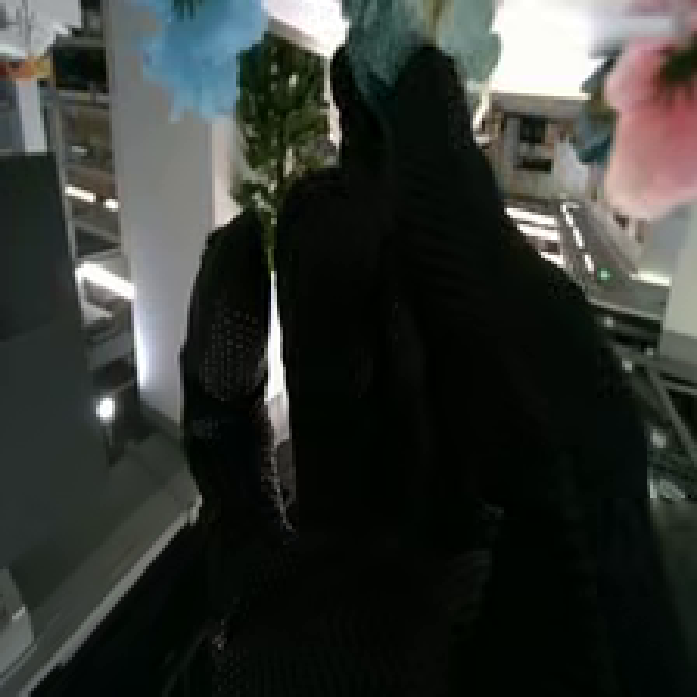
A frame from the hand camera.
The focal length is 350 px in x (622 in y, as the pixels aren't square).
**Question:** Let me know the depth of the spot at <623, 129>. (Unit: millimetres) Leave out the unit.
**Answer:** 118

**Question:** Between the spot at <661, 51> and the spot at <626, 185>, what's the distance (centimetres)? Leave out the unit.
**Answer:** 2.4

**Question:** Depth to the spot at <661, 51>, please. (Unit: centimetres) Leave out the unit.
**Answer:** 11.2

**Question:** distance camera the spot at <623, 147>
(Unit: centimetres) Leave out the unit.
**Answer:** 11.7

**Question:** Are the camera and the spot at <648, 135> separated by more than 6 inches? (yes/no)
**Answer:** no

